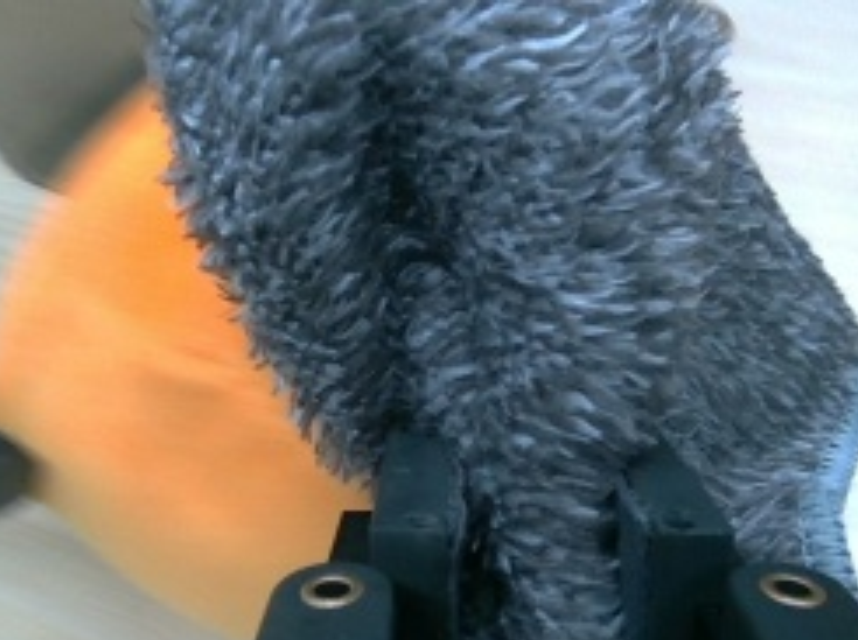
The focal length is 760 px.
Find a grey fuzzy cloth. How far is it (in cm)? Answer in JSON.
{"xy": [509, 257], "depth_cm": 8.3}
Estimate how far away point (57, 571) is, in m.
0.214
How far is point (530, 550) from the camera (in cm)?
8.5
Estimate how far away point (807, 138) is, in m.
0.303
